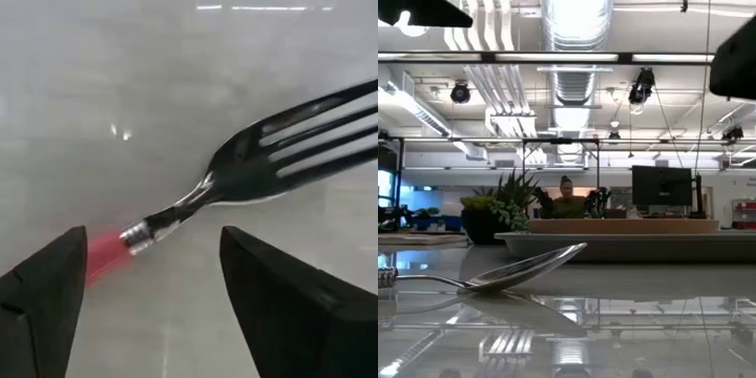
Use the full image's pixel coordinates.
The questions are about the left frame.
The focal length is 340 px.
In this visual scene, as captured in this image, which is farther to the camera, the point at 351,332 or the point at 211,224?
the point at 211,224

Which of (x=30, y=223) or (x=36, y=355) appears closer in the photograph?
(x=36, y=355)

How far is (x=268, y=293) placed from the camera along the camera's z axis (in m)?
0.081

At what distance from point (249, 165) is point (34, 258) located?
8.5cm

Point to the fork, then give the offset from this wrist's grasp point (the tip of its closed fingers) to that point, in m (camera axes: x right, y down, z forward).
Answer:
[247, 172], offset (0.030, -0.024, 0.024)

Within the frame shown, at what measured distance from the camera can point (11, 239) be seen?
0.436 feet

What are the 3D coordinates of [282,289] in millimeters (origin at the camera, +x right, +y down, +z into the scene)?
(19, 21, 75)

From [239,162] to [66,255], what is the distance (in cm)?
7.6

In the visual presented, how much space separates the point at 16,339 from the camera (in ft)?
0.168

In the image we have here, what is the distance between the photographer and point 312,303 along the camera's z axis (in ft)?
0.217

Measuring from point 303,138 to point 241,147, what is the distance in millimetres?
23

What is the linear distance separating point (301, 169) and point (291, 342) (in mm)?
76

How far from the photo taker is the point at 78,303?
89 millimetres

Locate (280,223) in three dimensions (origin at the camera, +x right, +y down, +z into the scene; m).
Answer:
(0.035, 0.013, 0.143)

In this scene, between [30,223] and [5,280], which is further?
[30,223]

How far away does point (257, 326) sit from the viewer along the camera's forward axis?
0.086 metres

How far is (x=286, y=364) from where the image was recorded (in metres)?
0.075

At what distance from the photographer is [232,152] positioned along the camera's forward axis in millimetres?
132
